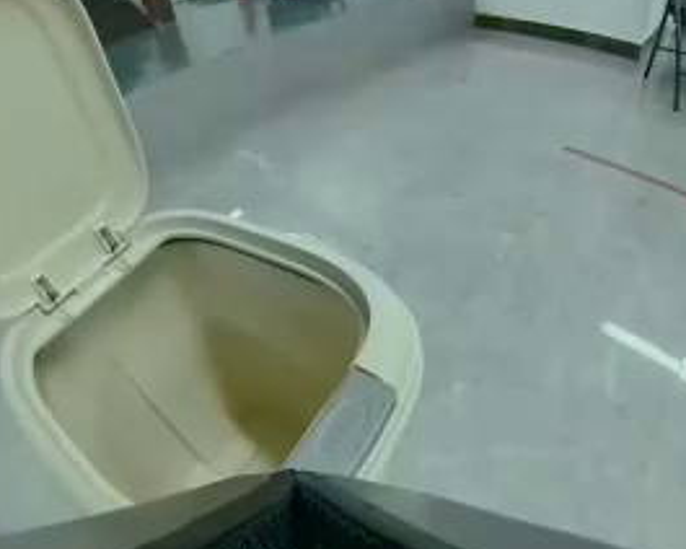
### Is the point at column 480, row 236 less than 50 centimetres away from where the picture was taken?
No.

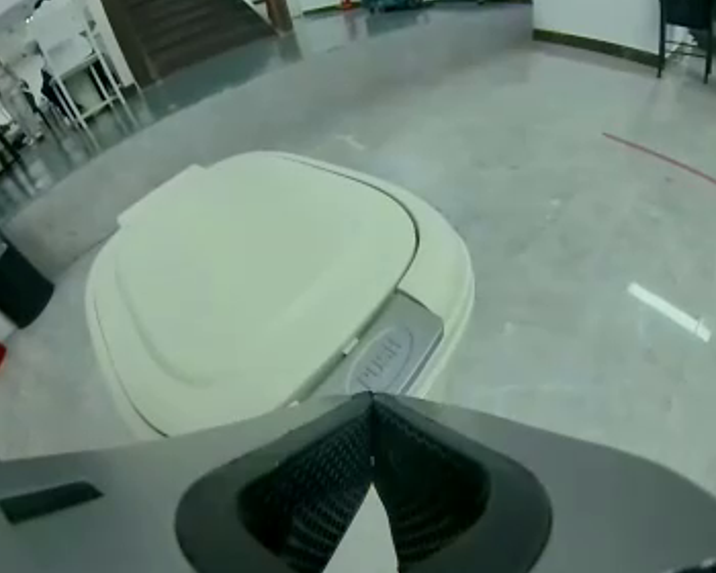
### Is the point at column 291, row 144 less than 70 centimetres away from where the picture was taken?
No.

